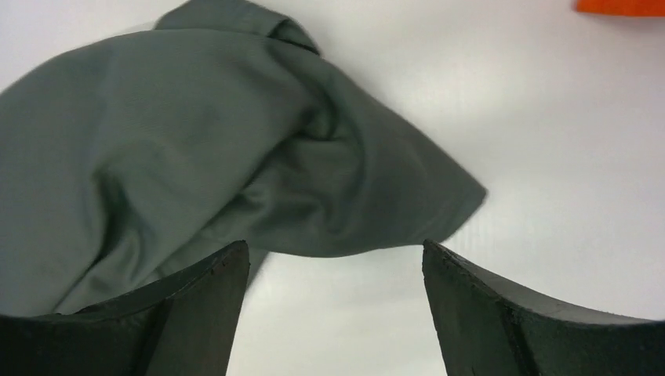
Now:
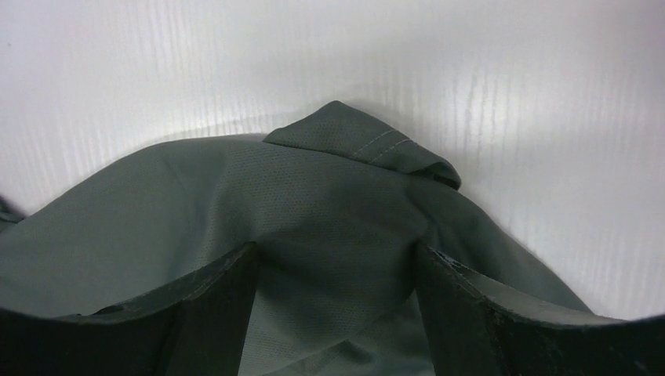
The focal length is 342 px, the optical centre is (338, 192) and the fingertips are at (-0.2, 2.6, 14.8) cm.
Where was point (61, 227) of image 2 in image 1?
out of view
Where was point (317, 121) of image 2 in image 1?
[185, 8]
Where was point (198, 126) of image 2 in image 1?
[97, 34]
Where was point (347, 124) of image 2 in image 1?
[207, 5]
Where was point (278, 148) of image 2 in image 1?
[158, 32]
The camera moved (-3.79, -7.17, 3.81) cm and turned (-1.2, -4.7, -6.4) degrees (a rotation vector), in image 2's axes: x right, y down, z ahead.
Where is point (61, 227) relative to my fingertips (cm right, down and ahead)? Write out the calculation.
In image 1: out of view, so can't triangulate
Depth ≈ 18.0 cm
Right of the camera ≈ -14.9 cm
Down from the camera ≈ 1.9 cm
Offset = (right, down, depth) - fingertips = (-14.9, 1.9, 18.0) - (-0.2, 2.6, 14.8) = (-14.7, -0.7, 3.2) cm
Would closing now pinch that exact spot? no
